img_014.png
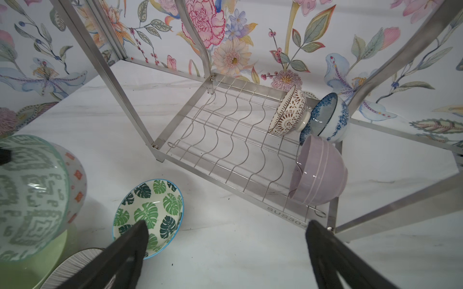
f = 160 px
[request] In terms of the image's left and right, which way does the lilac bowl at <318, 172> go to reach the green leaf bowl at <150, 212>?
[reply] left
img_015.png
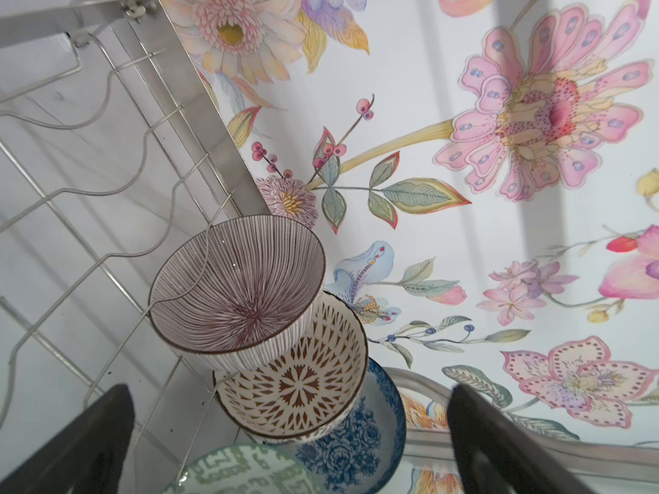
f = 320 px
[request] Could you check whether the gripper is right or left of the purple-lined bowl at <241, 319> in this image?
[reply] right
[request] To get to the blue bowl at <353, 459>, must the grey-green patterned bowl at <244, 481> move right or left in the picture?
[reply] right
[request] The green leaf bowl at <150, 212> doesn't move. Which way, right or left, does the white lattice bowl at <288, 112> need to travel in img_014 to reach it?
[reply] left
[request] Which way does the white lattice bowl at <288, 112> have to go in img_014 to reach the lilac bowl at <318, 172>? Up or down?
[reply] down
